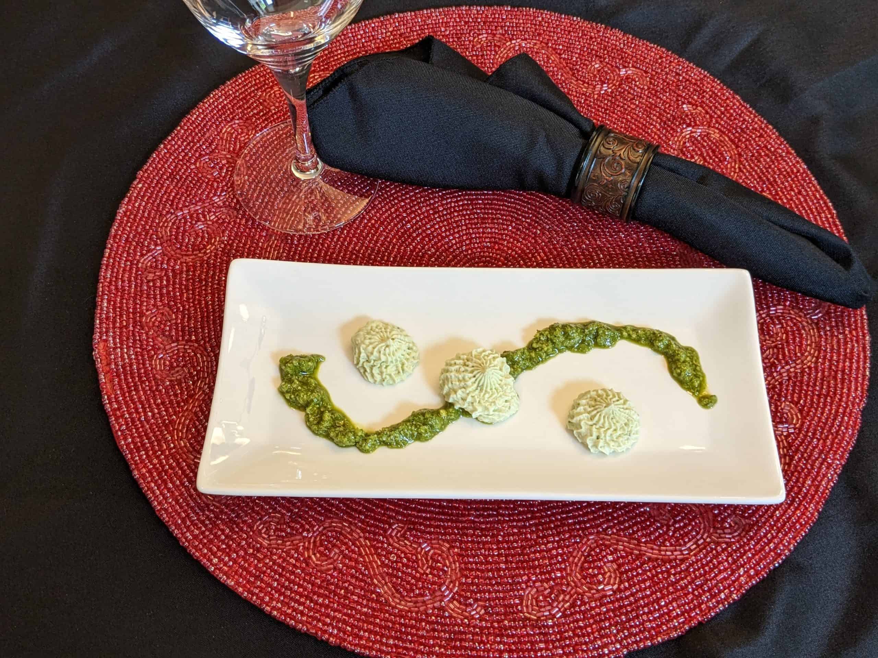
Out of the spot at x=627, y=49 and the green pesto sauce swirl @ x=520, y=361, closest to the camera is the green pesto sauce swirl @ x=520, y=361.
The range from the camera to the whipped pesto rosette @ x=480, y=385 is 20.5 inches.
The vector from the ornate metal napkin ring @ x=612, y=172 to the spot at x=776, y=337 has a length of 4.4 inches.
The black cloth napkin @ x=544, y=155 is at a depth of 22.4 inches.
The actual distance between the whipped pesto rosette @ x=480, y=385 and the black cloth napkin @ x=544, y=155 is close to 4.9 inches.
